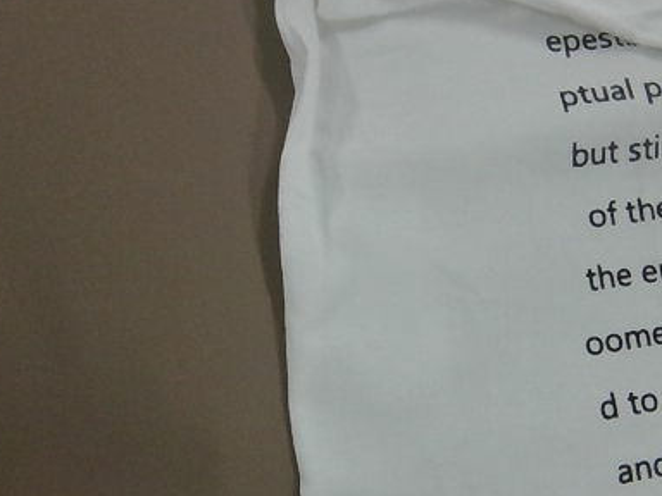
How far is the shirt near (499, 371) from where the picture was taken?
27.0 cm
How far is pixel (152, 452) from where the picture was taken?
24.9 cm
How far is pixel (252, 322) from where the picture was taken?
26.1 cm
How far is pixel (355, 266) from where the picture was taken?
26.7 cm
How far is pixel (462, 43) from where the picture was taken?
28.7 cm
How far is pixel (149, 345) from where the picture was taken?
25.4 cm
